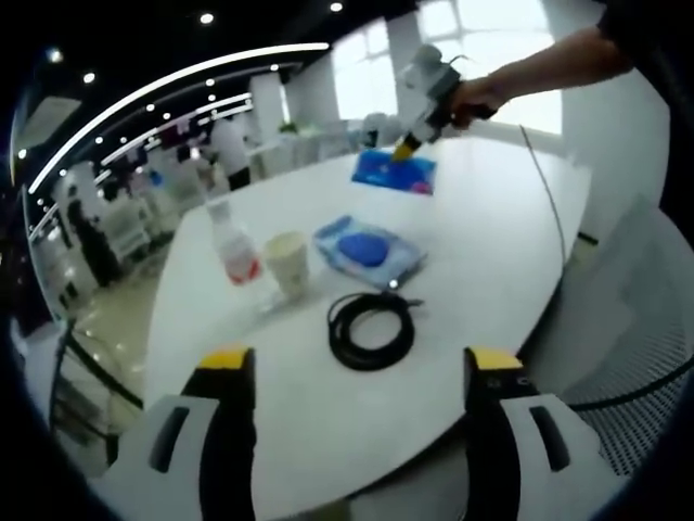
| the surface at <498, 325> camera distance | 0.248 m |
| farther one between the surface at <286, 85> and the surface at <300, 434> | The surface at <286, 85> |
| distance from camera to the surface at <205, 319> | 0.316 m |
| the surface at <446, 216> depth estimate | 0.503 m |
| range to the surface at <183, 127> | 2.016 m |
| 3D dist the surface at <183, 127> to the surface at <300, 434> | 3.408 m |
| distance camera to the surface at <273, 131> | 4.649 m |
